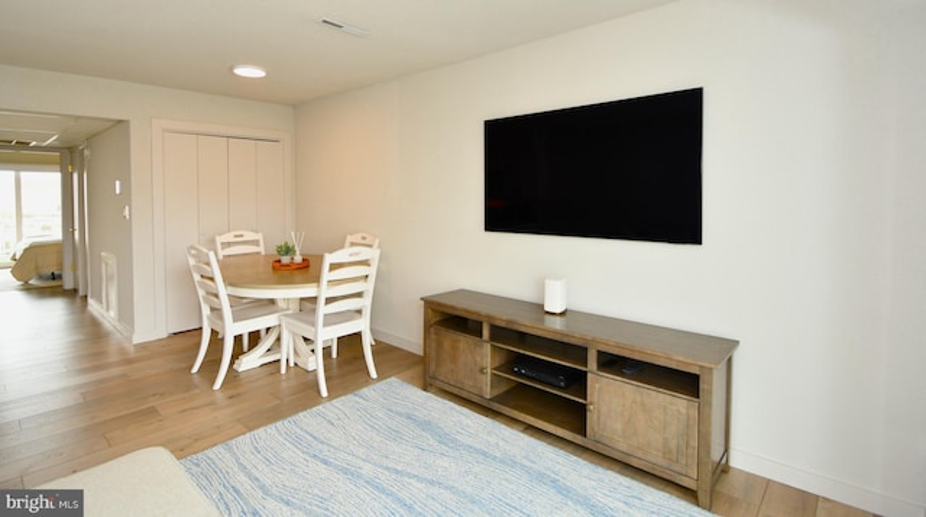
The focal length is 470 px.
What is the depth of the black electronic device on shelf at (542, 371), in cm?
266.8
